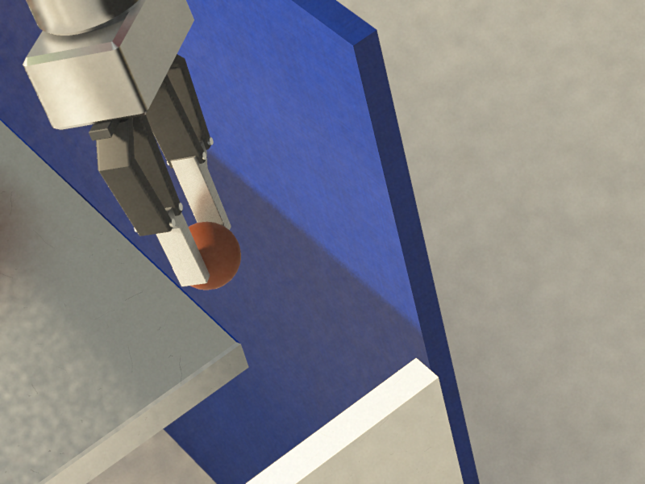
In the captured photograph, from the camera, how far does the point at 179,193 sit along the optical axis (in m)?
1.871

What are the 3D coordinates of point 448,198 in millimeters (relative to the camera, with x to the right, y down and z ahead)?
(164, -57, 2700)

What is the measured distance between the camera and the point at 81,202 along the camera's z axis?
1.565 metres

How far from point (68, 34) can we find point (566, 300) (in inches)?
60.07

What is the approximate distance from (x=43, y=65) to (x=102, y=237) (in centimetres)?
45.6

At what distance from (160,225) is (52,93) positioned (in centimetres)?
9.8

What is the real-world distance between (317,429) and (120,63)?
91.8 centimetres

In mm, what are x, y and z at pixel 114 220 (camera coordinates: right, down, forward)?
(-213, -22, 2126)

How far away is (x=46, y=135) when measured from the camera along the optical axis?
7.071ft

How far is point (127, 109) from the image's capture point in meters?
1.094

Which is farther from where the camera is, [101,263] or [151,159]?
[101,263]

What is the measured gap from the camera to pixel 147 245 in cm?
207.3

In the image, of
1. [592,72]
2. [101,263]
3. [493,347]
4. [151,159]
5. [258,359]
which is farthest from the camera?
[592,72]

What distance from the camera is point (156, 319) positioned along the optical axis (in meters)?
1.471

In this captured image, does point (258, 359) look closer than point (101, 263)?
No

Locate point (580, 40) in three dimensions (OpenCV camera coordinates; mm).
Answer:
(355, -276, 2852)

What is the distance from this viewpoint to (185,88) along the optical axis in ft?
3.908

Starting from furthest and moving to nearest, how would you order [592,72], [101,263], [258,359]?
[592,72] → [258,359] → [101,263]

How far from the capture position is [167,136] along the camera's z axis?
1.186 m

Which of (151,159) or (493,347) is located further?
(493,347)

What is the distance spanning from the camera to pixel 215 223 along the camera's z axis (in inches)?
47.49

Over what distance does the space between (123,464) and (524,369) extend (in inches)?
19.52

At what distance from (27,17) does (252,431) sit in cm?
50.4
